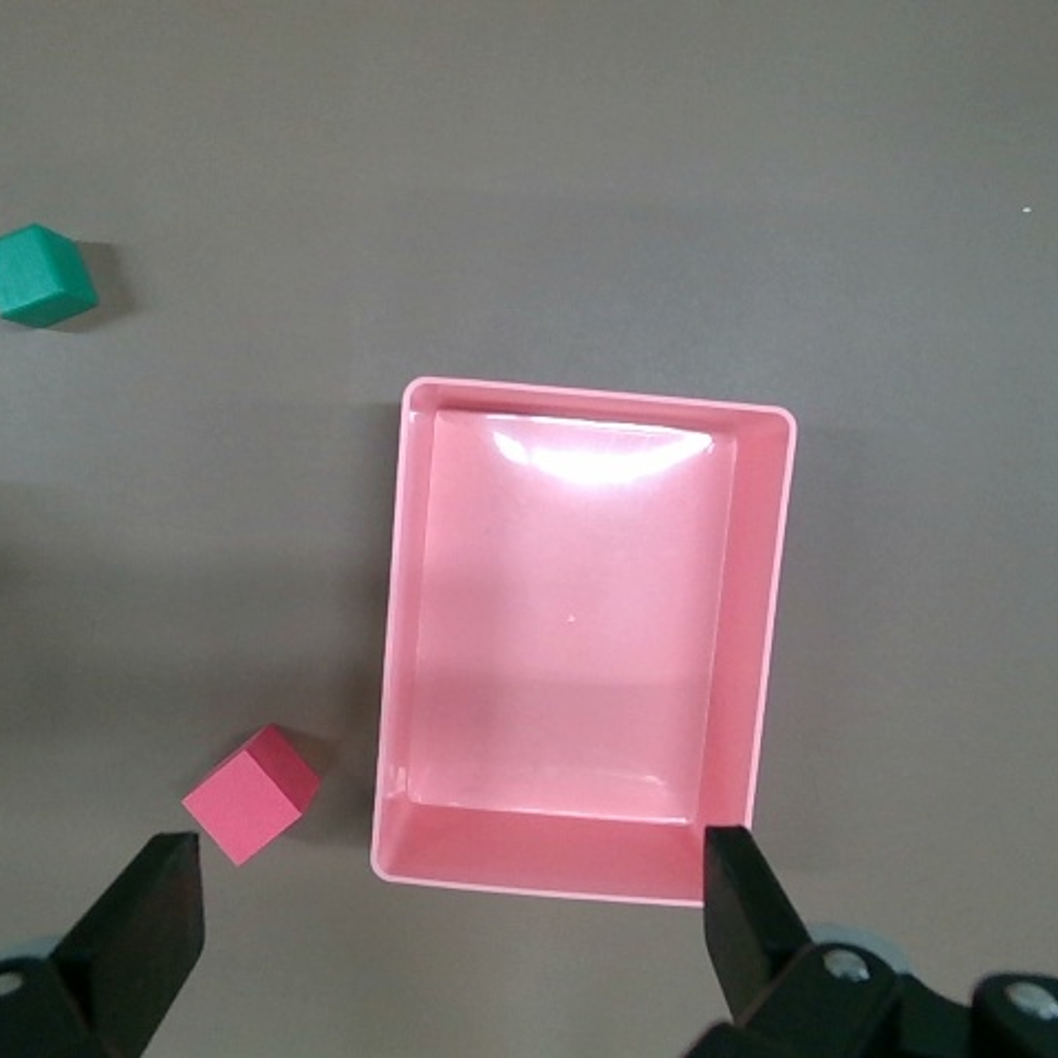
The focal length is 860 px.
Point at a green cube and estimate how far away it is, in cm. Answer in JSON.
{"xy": [31, 265], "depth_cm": 56.1}
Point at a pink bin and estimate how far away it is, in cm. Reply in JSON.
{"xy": [589, 538], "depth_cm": 61.8}
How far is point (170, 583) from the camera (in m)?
0.628
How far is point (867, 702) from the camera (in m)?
0.628
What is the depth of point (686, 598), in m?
0.621
